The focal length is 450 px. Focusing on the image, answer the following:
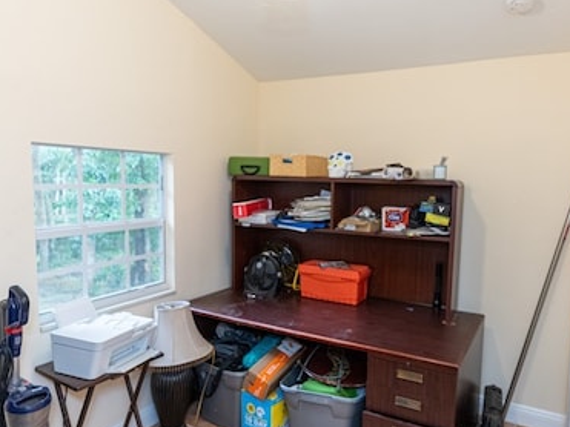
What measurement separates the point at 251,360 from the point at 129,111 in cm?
155

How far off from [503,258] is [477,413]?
0.96 m

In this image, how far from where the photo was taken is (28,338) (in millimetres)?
2092

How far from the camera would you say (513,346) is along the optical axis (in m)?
2.62

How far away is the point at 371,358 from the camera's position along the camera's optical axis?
211cm

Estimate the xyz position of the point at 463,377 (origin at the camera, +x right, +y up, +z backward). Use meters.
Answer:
(0.84, -0.77, -2.02)

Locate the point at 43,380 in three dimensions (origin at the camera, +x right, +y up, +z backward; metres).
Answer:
(-1.12, -0.79, -2.16)

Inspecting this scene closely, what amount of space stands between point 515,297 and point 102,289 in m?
2.40

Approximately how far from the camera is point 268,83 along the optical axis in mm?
3387

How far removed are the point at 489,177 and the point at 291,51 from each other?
1472 millimetres

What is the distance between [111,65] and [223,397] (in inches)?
75.8

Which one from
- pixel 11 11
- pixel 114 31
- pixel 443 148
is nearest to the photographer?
pixel 11 11

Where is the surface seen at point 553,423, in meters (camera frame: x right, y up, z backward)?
(1.62, -1.26, -2.54)

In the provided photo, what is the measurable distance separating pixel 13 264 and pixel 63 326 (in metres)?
0.35

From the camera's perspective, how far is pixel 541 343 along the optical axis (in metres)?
2.54

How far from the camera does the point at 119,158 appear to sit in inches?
99.9

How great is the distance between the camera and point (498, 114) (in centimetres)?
258

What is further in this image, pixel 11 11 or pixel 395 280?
pixel 395 280

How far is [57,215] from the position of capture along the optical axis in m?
2.27

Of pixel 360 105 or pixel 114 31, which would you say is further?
pixel 360 105

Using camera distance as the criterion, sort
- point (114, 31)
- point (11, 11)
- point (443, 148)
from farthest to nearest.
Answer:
1. point (443, 148)
2. point (114, 31)
3. point (11, 11)

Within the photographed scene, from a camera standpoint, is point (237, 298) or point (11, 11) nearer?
point (11, 11)

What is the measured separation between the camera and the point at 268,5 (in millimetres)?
2456
